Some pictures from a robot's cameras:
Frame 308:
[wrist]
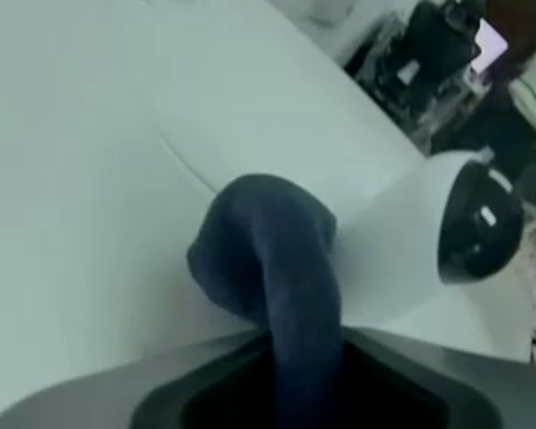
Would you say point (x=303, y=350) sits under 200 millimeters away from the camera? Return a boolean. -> true
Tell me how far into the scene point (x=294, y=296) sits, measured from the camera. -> 95 millimeters
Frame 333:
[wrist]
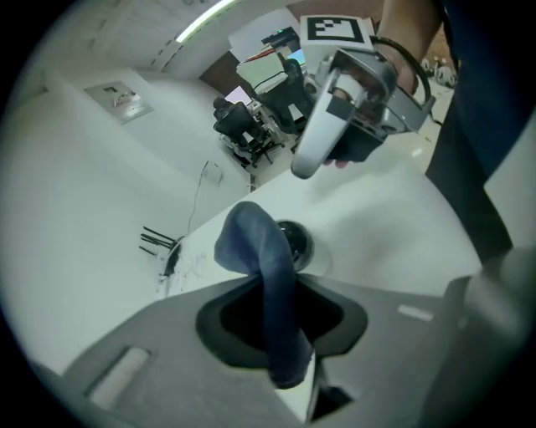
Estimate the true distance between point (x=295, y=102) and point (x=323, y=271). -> 1353 millimeters
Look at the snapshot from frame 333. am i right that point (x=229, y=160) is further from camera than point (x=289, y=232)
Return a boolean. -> true
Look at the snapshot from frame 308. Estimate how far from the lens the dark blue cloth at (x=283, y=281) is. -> 97 millimeters
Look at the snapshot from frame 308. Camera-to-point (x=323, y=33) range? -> 1179 millimeters
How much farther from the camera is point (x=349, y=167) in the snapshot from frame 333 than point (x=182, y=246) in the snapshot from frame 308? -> 105 millimeters
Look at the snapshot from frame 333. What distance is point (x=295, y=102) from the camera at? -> 937 millimeters
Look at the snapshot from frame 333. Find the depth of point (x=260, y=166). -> 2054 millimeters
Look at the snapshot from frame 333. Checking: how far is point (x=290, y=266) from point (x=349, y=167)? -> 260 millimeters
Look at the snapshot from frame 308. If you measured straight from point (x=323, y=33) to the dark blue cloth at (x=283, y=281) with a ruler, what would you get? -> 1450 millimeters
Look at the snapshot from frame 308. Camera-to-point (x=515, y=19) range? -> 2178 millimeters
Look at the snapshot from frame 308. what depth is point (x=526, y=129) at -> 844 millimeters
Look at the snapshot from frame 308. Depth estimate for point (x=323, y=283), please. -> 96 millimeters
